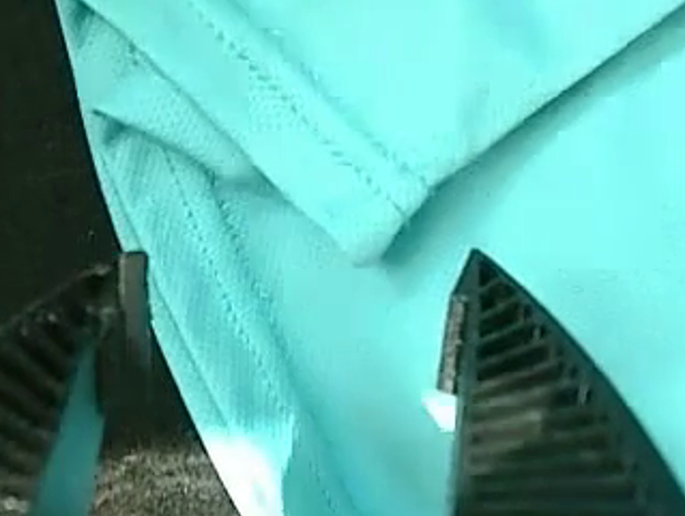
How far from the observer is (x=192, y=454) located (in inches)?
8.37

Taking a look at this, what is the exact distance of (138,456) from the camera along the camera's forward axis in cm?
21.3

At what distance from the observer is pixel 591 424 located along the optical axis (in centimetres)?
10.5

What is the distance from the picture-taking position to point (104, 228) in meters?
0.209

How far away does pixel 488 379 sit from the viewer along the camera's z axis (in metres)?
0.112

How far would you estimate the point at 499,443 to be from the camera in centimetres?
10.2

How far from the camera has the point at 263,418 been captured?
7.07 inches
